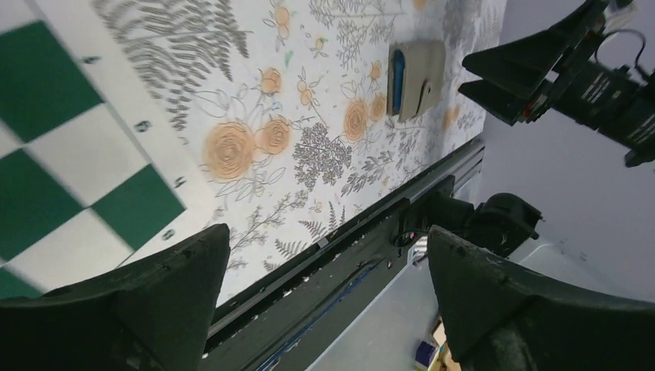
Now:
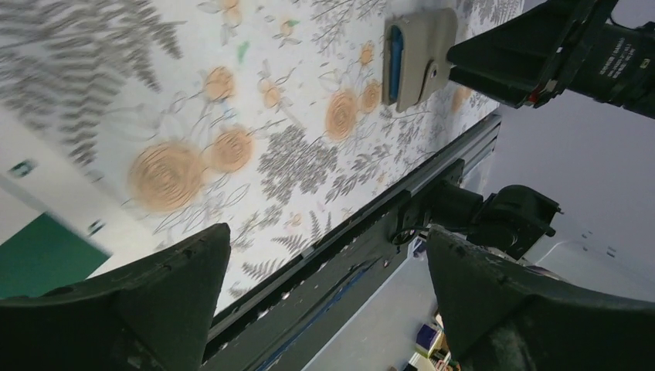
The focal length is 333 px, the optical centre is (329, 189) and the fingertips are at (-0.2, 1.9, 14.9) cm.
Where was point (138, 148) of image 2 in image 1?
[213, 123]
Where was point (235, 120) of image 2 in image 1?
[279, 111]
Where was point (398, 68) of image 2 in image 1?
[400, 85]
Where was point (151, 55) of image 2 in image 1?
[229, 53]
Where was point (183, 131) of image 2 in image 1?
[244, 115]
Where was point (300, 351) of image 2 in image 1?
[316, 338]
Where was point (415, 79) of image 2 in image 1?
[414, 95]
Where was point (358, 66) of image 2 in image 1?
[369, 80]
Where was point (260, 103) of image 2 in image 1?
[298, 101]
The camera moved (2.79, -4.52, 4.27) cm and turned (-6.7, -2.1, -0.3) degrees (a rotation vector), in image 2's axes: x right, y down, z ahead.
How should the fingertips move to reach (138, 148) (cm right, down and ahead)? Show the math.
Match in image 1: (213, 123)
Lens distortion: small
With the camera's turn undone = (213, 123) rotated by (6.7, 2.1, 0.3) degrees = (224, 82)
Parallax in x = 224 − 138 = 86 px
Pixels from centre = 224 − 329 = -105 px
Depth = (focal length × move right − pixels from centre × move ahead) / parallax = (333 × 2.79 − (-105) × 4.27) / 86 = (929.07 − (-448.35)) / 86 = 1377.42 / 86 = 16.0 cm
Right of the camera = (x − centre x) × depth / focal length = (138 − 329) × 16.0 / 333 = -9.2 cm
Down from the camera = (y − centre y) × depth / focal length = (148 − 189) × 16.0 / 333 = -2.0 cm
Offset = (right, down, depth) − fingertips = (-9.2, -2.0, 16.0) − (-0.2, 1.9, 14.9) = (-9.0, -3.9, 1.1) cm
Between the fingers? no
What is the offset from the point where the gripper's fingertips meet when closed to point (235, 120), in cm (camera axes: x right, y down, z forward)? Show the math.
Match in image 1: (279, 111)
Lens distortion: small
With the camera's turn undone = (279, 111) rotated by (6.7, 2.1, 0.3) degrees = (290, 69)
Parallax in x = 290 − 235 = 55 px
Pixels from centre = 290 − 329 = -39 px
Depth = (focal length × move right − pixels from centre × move ahead) / parallax = (333 × 2.79 − (-39) × 4.27) / 55 = (929.07 − (-166.53)) / 55 = 1095.6 / 55 = 19.9 cm
Right of the camera = (x − centre x) × depth / focal length = (235 − 329) × 19.9 / 333 = -5.6 cm
Down from the camera = (y − centre y) × depth / focal length = (120 − 189) × 19.9 / 333 = -4.1 cm
Offset = (right, down, depth) − fingertips = (-5.6, -4.1, 19.9) − (-0.2, 1.9, 14.9) = (-5.4, -6.0, 5.0) cm
Between the fingers? no
